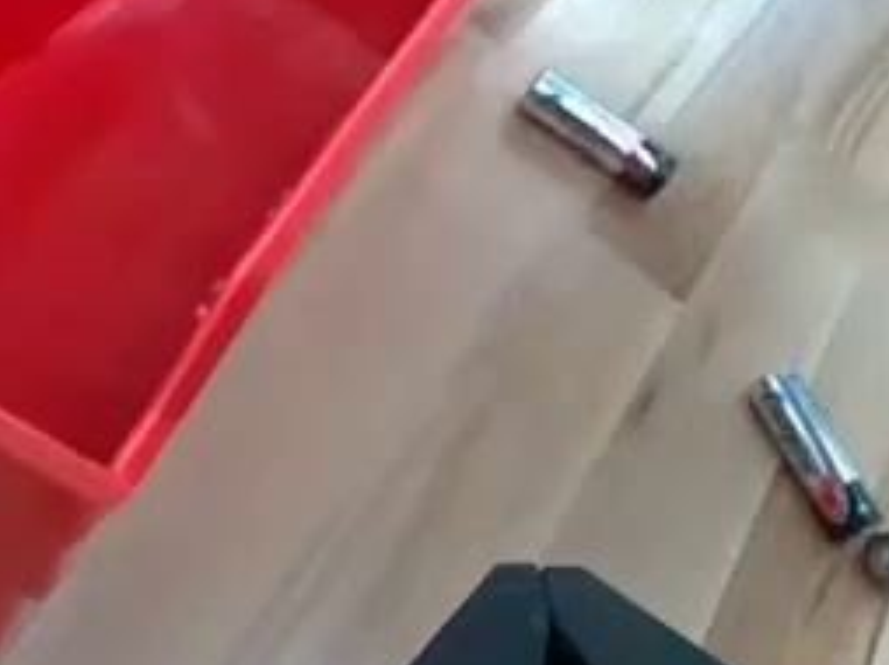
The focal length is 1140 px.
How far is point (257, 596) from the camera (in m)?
0.23
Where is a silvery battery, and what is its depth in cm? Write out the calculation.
Pixel: (785, 411)
Opposite edges: (768, 375), (859, 533)
Apparent size = √((859 - 768)² + (533 - 375)²) = 182 px
Actual size ≈ 4.9 cm
Distance = focal length × actual size / apparent size = 1140 × 4.9 / 182 = 30.7 cm
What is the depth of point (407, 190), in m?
0.31
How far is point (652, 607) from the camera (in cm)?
26.9
